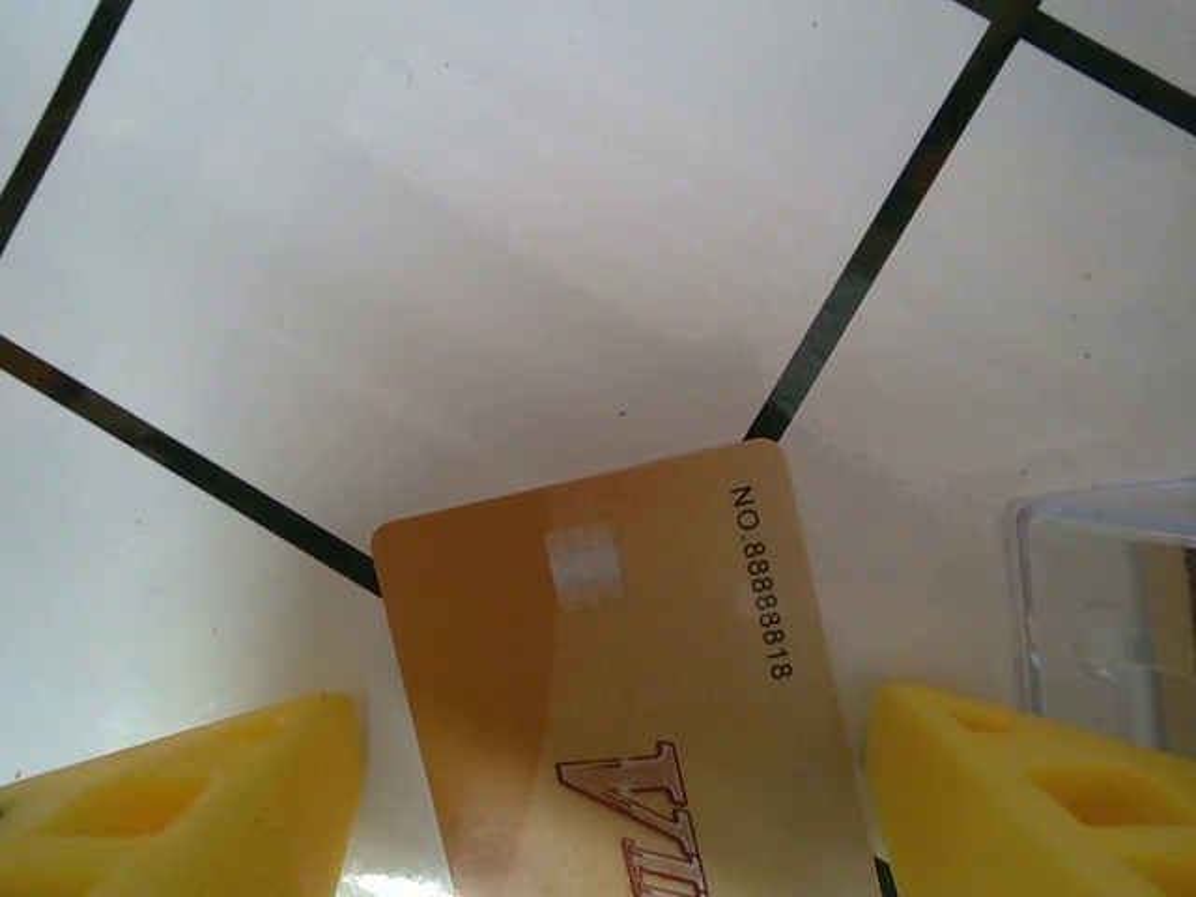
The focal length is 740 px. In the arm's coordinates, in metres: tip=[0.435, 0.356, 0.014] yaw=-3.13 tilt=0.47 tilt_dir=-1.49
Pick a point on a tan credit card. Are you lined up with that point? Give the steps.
Tan credit card: pixel (617, 664)
Where the gripper would land: (614, 726)
Offset right in the image ≈ 0.001 m
Offset up in the image ≈ 0.008 m
Image right, in the arm's axes = (cos(yaw), sin(yaw)) = (cos(-3.13), sin(-3.13)) = (-1.000, -0.012)
Image up, in the arm's axes = (-sin(yaw), cos(yaw)) = (0.012, -1.000)
Move = offset right × image right + offset up × image up = 0.001 × (-1.000, -0.012) + 0.008 × (0.012, -1.000) = (-0.001, -0.008) m
Goal = tip + move = (0.435, 0.356) + (-0.001, -0.008) = (0.434, 0.348) m
Length of the move = √((-0.001)² + (-0.008)²) = 0.008 m
Lined up (within 0.02 m)? 0.008 < 0.02, so yes
